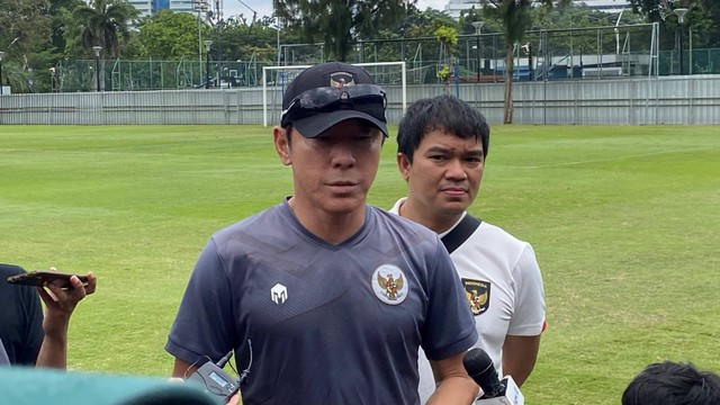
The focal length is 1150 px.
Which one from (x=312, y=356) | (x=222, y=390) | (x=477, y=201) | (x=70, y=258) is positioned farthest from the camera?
(x=477, y=201)

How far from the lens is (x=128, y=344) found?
8.23m

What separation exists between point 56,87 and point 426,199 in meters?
72.1

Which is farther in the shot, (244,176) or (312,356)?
(244,176)

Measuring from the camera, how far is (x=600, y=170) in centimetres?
2250

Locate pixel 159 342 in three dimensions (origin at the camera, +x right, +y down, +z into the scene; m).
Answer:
(-1.46, 1.02, 8.31)

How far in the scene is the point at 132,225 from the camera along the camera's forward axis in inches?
596

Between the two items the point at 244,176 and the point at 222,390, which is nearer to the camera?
the point at 222,390

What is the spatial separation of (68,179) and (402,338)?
822 inches

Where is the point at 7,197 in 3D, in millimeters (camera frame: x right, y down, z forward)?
(-5924, -85, 19234)

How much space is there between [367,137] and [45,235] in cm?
1213

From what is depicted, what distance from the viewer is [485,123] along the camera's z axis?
12.7ft

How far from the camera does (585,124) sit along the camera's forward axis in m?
47.5

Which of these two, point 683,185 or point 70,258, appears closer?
point 70,258

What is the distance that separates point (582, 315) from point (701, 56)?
1655 inches

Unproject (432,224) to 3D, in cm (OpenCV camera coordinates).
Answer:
(24, 7, 379)

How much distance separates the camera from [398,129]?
4.02m

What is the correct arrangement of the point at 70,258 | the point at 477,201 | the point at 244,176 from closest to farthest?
the point at 70,258
the point at 477,201
the point at 244,176

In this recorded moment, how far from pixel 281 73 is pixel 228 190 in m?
33.0

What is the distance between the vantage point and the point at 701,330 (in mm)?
8375

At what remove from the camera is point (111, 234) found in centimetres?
1424

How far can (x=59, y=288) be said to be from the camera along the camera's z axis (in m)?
3.12
